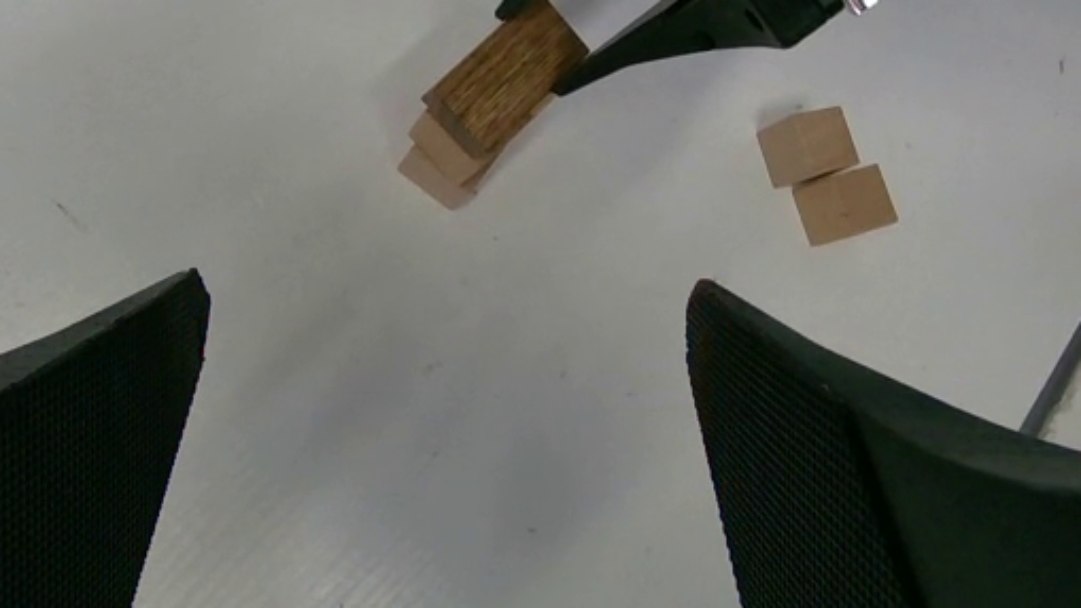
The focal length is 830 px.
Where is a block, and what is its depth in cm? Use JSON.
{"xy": [848, 203], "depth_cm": 38.6}
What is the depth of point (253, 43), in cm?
35.3
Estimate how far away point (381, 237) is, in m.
0.349
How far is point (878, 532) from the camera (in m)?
0.077
